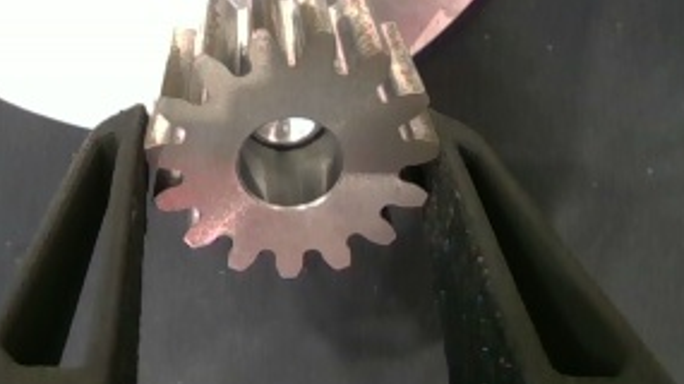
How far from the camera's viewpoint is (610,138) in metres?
0.17

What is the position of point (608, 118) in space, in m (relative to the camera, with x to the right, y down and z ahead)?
(0.054, -0.015, 0.172)

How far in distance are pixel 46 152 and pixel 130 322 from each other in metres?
0.09

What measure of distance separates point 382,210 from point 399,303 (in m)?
0.08

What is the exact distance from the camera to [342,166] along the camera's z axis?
0.373 feet

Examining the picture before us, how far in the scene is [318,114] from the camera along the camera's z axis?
0.11m

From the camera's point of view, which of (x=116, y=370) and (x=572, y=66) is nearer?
(x=116, y=370)

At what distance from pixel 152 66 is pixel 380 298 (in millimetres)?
83

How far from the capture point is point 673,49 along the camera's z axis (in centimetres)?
16.4

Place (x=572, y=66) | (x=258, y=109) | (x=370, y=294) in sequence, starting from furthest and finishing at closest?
(x=370, y=294)
(x=572, y=66)
(x=258, y=109)

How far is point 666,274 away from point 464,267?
11.3 centimetres

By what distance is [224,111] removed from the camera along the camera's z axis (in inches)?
4.17

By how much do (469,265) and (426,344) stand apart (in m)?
0.11

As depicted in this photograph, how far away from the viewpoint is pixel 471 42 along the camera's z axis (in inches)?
6.21

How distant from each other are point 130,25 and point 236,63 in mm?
41

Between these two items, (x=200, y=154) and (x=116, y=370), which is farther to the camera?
(x=200, y=154)

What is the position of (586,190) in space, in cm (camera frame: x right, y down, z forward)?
(5.2, -0.1, 18.2)

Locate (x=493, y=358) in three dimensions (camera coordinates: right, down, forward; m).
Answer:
(0.016, 0.019, 0.093)

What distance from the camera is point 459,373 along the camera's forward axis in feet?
0.34

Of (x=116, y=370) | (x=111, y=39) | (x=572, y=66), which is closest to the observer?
(x=116, y=370)

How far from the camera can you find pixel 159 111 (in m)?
0.11

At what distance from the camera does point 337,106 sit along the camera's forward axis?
0.352ft

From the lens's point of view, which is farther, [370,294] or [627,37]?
[370,294]
